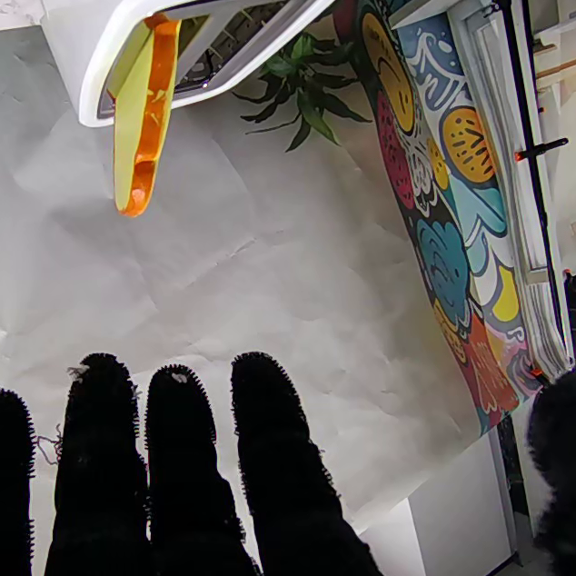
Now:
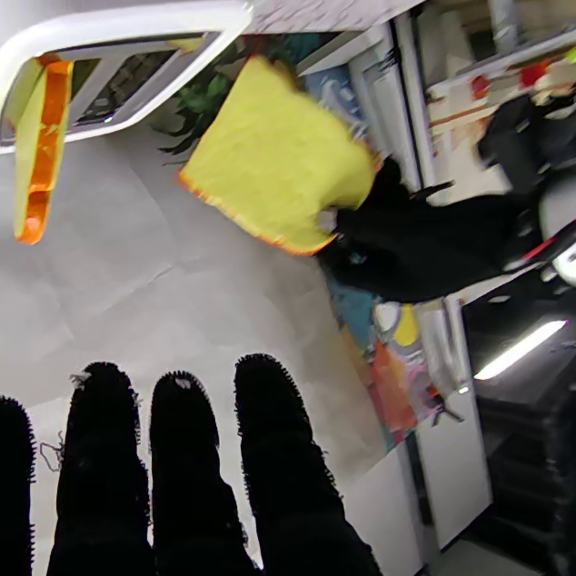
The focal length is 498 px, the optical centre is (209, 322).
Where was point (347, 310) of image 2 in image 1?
[440, 283]
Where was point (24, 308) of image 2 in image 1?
[111, 283]
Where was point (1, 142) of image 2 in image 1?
[100, 114]
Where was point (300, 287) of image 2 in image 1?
[389, 258]
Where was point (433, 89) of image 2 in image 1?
[542, 36]
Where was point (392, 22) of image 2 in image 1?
out of view
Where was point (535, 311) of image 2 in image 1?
out of view
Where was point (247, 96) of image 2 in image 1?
moved
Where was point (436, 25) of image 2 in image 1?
out of view
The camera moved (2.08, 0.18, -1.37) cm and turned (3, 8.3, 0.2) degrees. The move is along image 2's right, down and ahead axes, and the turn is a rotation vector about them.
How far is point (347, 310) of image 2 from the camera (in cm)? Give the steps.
Same point in image 1: (440, 283)
Lens distortion: small
Without the rotation = (440, 283) rotated by (-3, -8.3, -0.2) degrees = (357, 310)
Shift in x = 357 - 347 = 10 px
Pixels from centre = 357 - 209 = 148 px
Depth = (focal length * move right - pixels from centre * move ahead) / shift = (498 * 2.08 - 148 * (-1.37)) / 10 = (1035.84 - (-202.76)) / 10 = 1238.6 / 10 = 123.9 cm
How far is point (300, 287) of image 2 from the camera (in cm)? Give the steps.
Same point in image 1: (389, 258)
Lens distortion: small
Without the rotation = (389, 258) rotated by (-3, -8.3, -0.2) degrees = (310, 286)
Shift in x = 310 - 300 = 10 px
Pixels from centre = 310 - 209 = 101 px
Depth = (focal length * move right - pixels from centre * move ahead) / shift = (498 * 2.08 - 101 * (-1.37)) / 10 = (1035.84 - (-138.37)) / 10 = 1174.21 / 10 = 117.4 cm
